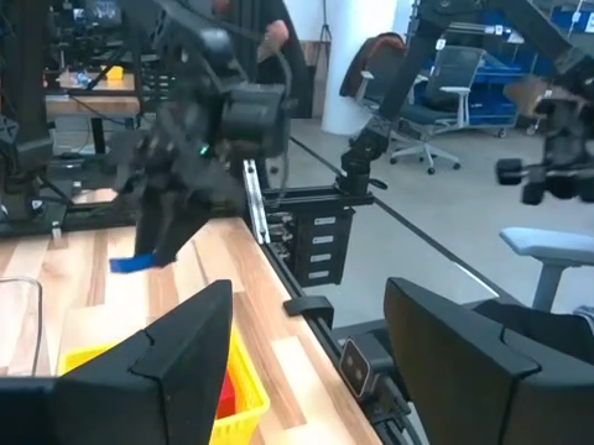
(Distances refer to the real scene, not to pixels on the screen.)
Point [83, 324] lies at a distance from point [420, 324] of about 48.3 cm.
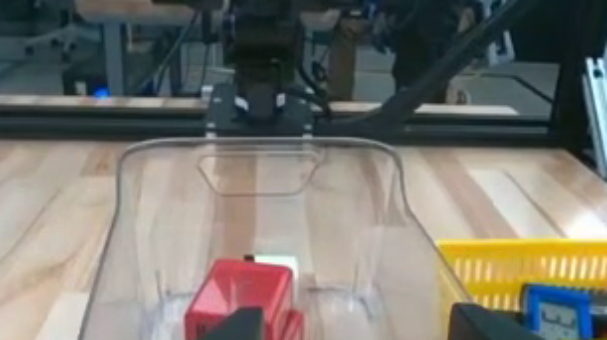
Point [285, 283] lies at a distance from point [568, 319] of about 16.5 cm.
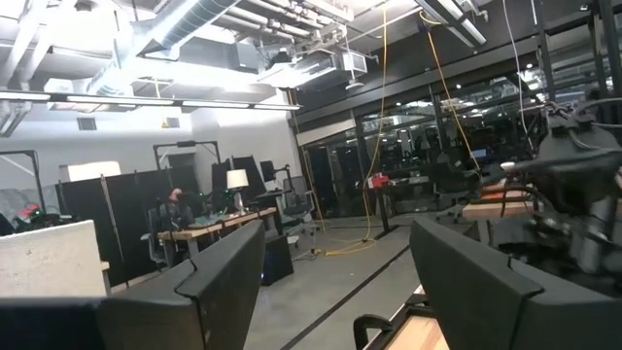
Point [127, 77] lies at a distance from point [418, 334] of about 406.2 cm.
